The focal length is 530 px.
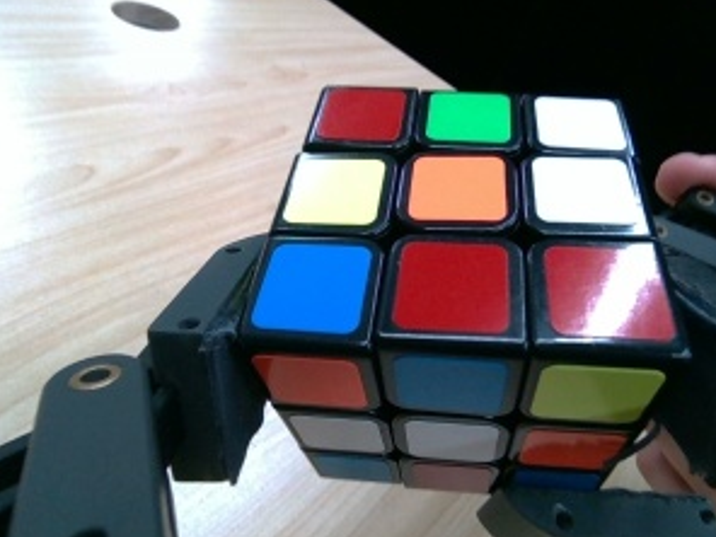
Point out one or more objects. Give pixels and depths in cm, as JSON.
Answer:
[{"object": "cube", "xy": [458, 250], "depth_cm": 7.3}]

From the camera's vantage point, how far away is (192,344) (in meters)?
0.071

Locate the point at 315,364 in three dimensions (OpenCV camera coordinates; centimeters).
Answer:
(-0.6, 1.3, 7.2)

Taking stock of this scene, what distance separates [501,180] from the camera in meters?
0.080

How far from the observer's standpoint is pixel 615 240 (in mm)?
71

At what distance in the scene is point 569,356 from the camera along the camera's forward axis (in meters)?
0.062

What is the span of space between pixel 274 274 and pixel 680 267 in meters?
0.066

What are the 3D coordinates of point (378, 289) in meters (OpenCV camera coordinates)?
(0.003, 0.003, 0.072)

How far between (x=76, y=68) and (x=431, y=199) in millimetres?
333

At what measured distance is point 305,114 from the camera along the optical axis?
391mm

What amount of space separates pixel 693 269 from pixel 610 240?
22mm

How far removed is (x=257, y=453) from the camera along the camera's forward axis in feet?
0.638

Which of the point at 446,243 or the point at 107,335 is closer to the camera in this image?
the point at 446,243

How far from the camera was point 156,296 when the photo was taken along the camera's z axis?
9.03 inches

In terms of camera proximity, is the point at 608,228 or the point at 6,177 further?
the point at 6,177

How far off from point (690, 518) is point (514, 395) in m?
0.051

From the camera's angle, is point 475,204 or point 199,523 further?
point 199,523

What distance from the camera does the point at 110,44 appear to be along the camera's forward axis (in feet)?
1.203
